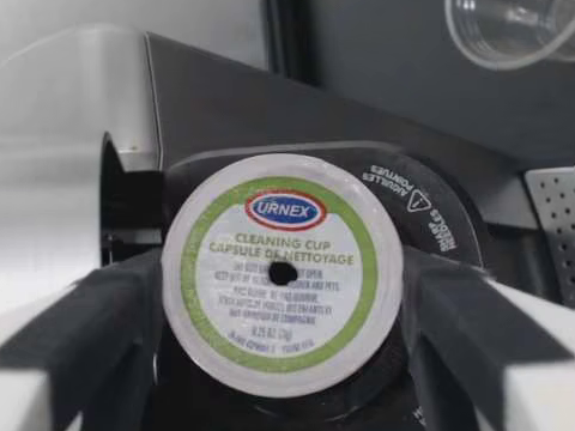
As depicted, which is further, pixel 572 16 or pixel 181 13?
pixel 181 13

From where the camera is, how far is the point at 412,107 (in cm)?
52.6

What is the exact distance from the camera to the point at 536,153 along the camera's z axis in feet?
1.469

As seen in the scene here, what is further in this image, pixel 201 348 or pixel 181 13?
pixel 181 13

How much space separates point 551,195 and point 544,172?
1.3 cm

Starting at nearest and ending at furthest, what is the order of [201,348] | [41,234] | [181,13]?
[201,348], [41,234], [181,13]

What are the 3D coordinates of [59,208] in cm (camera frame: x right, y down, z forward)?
(-4.6, -0.1, 15.5)

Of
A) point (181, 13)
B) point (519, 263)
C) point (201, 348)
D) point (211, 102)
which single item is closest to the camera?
point (201, 348)

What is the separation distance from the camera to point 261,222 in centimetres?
12.4

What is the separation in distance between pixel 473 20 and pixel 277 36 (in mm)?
252

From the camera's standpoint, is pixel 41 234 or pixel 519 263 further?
pixel 519 263

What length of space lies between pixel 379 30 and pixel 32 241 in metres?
0.441

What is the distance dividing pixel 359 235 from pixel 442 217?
0.252 feet

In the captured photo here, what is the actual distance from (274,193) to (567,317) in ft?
0.179

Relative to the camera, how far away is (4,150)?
166 mm

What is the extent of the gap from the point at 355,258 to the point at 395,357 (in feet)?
0.218

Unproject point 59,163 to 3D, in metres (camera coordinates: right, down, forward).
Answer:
(-0.048, -0.011, 0.163)

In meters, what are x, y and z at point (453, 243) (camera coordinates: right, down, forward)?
(0.042, 0.007, 0.192)

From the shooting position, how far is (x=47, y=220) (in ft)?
0.506

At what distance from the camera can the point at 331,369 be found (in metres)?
0.119

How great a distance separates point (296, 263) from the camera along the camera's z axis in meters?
0.123

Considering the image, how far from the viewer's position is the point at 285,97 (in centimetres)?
28.8

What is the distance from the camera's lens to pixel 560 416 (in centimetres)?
6.3
